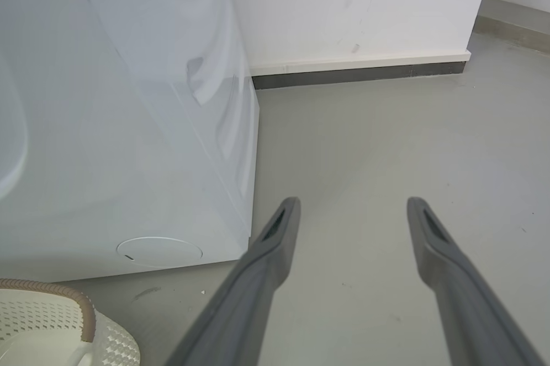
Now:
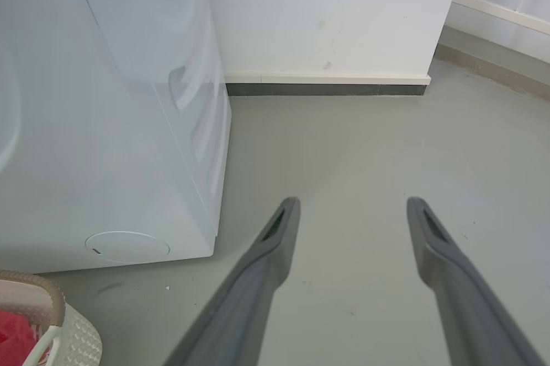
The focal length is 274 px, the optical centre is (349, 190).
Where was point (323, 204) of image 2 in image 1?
[359, 198]
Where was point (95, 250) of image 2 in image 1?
[128, 256]
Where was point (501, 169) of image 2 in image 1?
out of view
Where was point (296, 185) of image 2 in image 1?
[329, 179]
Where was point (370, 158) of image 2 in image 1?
[407, 146]
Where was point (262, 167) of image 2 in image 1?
[293, 161]
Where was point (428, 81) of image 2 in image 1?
[467, 57]
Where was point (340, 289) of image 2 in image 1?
[383, 292]
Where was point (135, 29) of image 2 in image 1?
[142, 10]
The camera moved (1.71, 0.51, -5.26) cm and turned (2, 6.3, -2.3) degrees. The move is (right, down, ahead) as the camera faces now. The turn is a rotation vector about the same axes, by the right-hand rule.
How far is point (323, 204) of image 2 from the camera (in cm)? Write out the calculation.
In image 1: (359, 198)
Lens distortion: small
Corrected for the turn = (359, 198) rotated by (-2, -6.3, 2.3) degrees = (328, 207)
Shift in x = 328 - 323 = 5 px, too small to triangulate
Depth by eye ≈ 65.6 cm
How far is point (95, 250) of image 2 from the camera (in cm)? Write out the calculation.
In image 1: (128, 256)
Lens distortion: too large to triangulate
Depth by eye ≈ 42.0 cm
